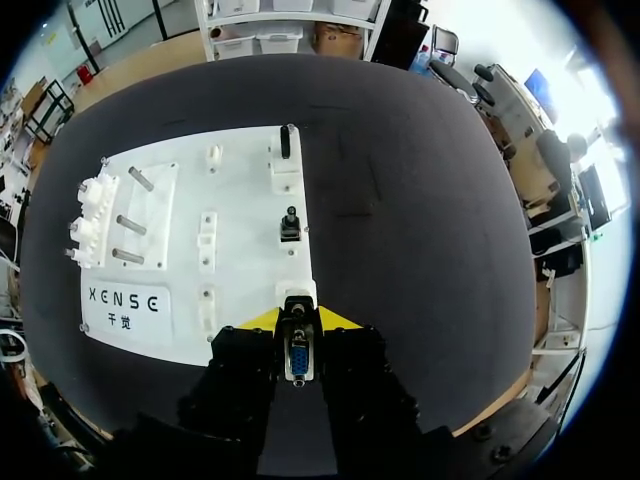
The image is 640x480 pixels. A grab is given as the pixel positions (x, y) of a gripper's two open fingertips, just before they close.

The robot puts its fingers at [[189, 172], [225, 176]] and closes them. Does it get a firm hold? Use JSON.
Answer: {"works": false, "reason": "misses"}

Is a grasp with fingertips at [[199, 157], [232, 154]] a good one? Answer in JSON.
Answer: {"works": true}

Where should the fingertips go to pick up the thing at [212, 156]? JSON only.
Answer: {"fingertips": [[200, 158], [230, 156]]}

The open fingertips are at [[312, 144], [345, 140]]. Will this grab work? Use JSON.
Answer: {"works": false, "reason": "misses"}

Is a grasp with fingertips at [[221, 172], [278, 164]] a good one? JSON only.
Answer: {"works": false, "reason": "finger_hits_object"}

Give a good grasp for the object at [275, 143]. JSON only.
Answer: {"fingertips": [[255, 156], [314, 156]]}

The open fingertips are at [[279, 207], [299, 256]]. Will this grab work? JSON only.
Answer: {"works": true}

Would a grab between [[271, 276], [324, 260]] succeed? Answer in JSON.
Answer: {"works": false, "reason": "misses"}

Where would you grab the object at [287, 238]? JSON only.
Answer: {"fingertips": [[267, 235], [309, 226]]}

